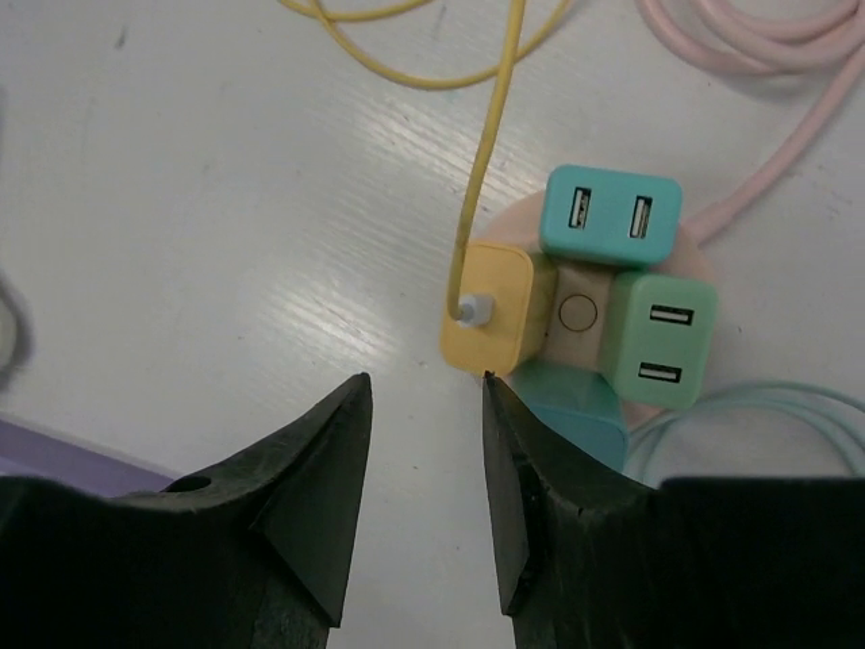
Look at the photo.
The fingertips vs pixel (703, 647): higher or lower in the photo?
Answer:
higher
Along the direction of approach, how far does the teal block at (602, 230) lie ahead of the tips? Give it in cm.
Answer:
4.3
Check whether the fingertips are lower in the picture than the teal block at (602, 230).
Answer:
yes
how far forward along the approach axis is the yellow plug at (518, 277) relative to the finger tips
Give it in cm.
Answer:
3.6
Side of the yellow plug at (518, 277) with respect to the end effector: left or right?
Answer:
right
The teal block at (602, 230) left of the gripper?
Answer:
no
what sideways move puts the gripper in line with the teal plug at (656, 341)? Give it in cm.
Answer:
right by 7.0
